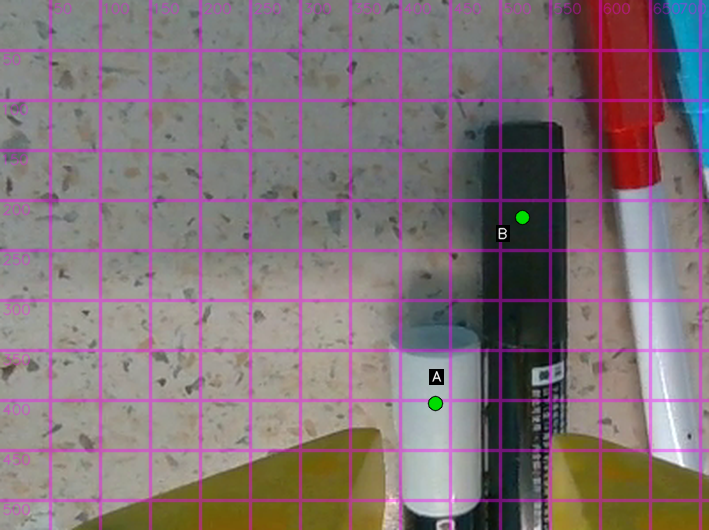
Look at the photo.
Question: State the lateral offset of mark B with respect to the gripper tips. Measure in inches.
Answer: Estimate: 0.4 inches to the right.

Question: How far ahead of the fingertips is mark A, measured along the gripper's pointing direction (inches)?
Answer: Around 1.0 inches forward.

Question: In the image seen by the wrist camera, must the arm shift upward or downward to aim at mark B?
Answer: Up from the camera's view.

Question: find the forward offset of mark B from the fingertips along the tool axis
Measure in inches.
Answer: Estimated 1.4 inches.

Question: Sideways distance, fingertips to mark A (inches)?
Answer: 0.2 inches to the left.

